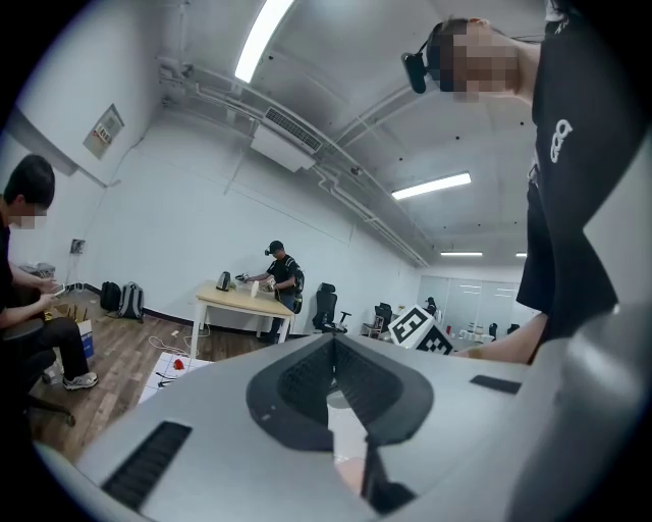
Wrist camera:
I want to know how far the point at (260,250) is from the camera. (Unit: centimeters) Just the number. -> 234.1
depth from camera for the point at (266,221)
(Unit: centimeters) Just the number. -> 238.3
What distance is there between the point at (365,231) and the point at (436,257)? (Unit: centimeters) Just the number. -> 349.2
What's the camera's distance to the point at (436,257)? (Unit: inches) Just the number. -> 201.8
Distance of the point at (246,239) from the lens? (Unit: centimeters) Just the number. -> 220.6
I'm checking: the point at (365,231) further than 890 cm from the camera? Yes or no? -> No.
